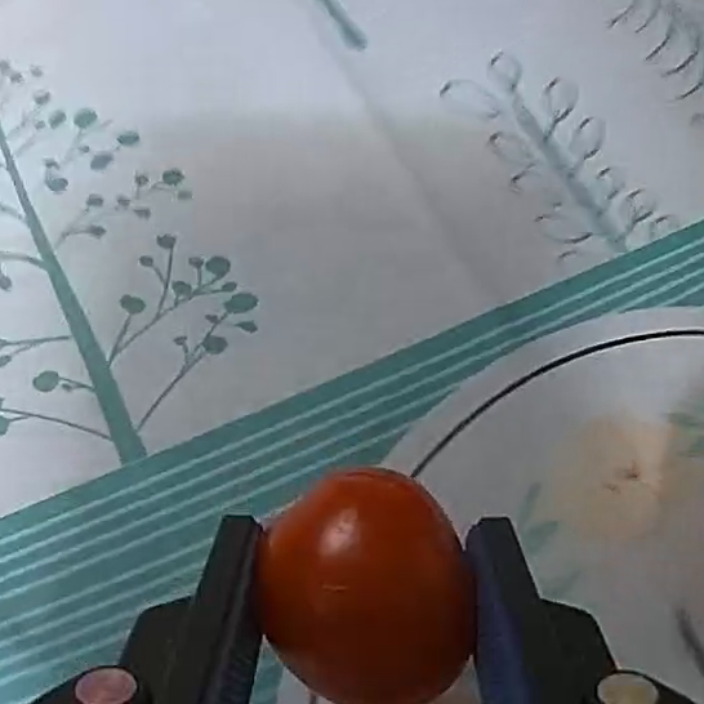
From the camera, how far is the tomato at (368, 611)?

Roughly 4.1 in.

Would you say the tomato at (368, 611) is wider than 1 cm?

Yes.

